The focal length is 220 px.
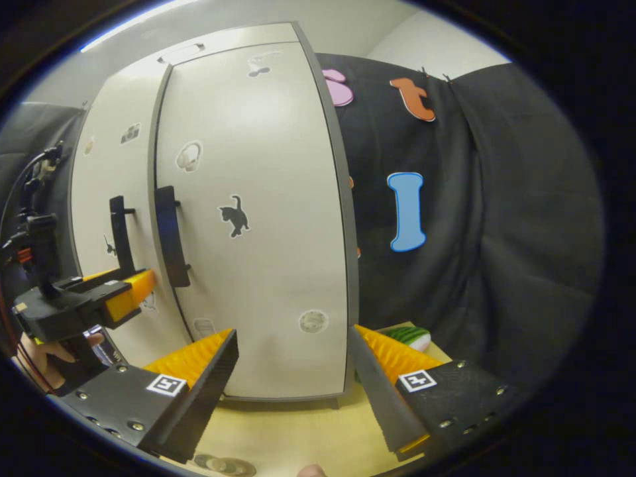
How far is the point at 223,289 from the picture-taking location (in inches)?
10.43

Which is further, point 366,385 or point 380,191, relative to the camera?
point 380,191

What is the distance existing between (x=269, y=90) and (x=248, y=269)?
29.8 centimetres

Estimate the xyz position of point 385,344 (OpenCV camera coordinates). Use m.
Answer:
(0.046, 0.077, 0.118)

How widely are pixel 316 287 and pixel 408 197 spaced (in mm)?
537

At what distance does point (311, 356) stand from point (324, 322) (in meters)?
0.08

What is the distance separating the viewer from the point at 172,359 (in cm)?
8.0

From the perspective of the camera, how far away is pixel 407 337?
0.48 metres

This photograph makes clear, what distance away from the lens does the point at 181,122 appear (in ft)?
0.73

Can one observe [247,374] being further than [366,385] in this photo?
Yes

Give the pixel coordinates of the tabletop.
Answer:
(289, 430)

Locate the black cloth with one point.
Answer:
(494, 231)

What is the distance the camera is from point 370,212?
649 millimetres

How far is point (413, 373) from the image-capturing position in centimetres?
7.3

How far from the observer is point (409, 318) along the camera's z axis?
73.4cm

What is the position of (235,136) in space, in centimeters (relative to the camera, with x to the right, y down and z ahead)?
(-10.6, -15.8, 23.9)

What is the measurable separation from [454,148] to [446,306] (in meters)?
0.72

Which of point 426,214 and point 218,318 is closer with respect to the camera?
point 218,318

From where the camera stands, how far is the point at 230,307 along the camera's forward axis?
0.27 meters
